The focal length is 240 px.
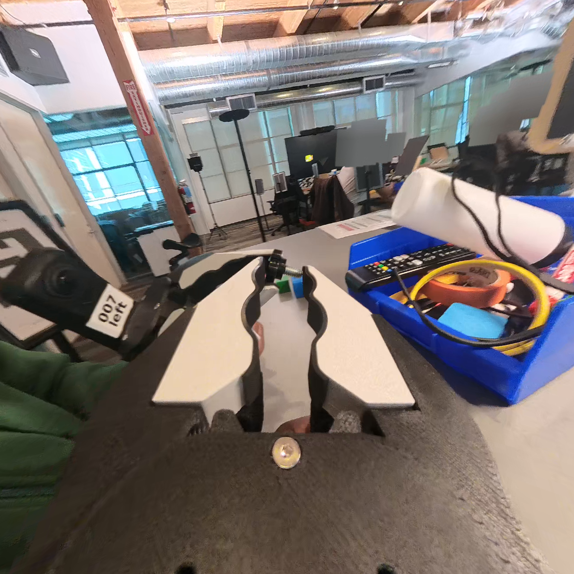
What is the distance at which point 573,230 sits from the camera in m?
0.314

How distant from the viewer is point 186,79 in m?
4.031

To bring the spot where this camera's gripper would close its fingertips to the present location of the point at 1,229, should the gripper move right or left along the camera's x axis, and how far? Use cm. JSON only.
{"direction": "left", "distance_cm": 62.1}

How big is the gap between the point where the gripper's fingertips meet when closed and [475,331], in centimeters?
21.8

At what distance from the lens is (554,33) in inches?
166.89

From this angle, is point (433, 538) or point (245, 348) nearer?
point (433, 538)

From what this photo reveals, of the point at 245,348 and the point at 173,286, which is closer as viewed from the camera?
the point at 245,348

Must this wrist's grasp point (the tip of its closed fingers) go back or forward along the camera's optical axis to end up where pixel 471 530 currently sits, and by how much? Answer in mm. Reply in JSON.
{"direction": "back", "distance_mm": 111}

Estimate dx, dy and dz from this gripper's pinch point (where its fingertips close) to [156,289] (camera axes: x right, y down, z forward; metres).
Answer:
(-0.120, 0.018, 0.073)

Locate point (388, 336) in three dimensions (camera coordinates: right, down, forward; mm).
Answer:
(36, 17, 85)

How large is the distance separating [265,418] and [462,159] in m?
4.784

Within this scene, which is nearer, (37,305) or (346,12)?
(37,305)

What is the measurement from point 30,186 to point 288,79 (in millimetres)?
4412

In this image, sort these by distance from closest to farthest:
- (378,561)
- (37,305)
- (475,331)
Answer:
1. (378,561)
2. (37,305)
3. (475,331)

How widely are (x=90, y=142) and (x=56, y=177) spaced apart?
1547 mm

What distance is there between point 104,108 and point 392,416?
4.867 meters

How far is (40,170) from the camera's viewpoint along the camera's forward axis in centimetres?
277.3

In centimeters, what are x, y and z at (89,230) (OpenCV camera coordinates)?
(-279.5, -79.4, 340.9)

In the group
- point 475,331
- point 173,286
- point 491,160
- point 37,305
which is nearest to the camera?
point 37,305

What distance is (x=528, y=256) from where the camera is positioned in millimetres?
306

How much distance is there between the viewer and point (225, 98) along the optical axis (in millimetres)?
4849

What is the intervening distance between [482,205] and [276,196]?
433.4 centimetres

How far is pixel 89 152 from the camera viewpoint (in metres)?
4.127

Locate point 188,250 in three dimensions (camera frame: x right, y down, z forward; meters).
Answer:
(-0.309, -0.115, 0.755)

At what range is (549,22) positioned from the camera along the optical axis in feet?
13.539

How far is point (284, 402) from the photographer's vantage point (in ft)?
0.788

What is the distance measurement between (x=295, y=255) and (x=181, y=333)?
0.599 m
